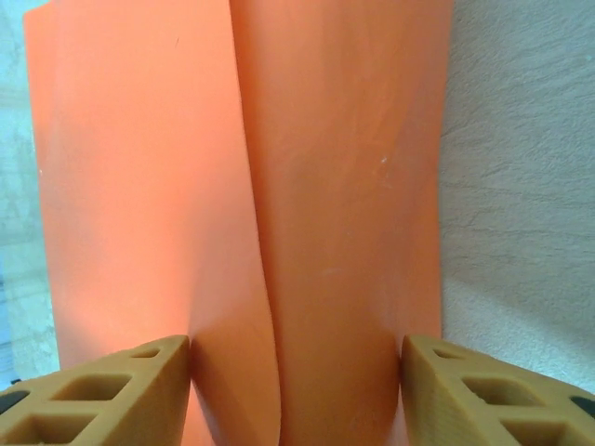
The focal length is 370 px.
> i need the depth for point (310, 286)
8.1 cm.
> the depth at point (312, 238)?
8.2 cm.
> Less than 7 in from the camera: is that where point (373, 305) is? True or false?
True.
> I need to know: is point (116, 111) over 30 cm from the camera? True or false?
False.
